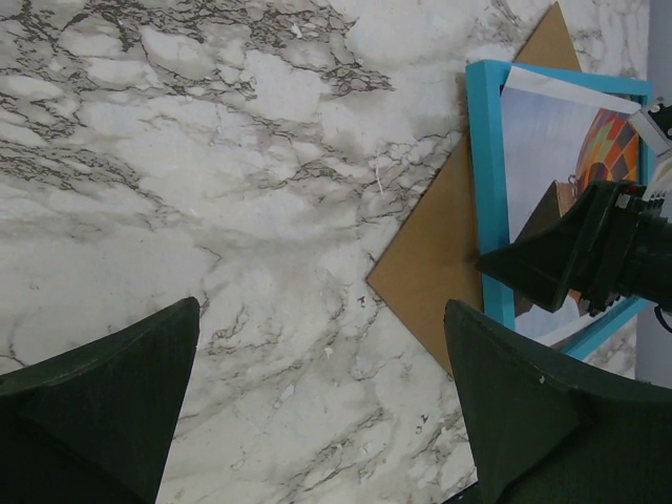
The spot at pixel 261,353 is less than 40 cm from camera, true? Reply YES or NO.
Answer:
YES
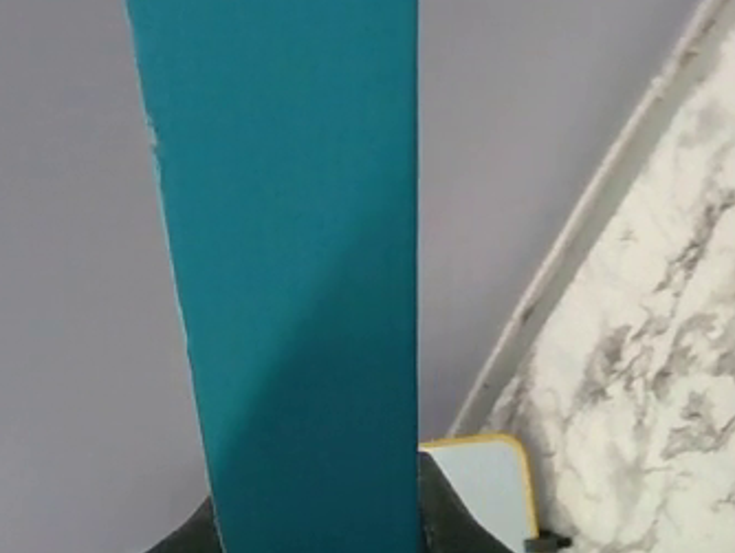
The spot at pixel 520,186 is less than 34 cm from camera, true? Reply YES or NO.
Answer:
NO
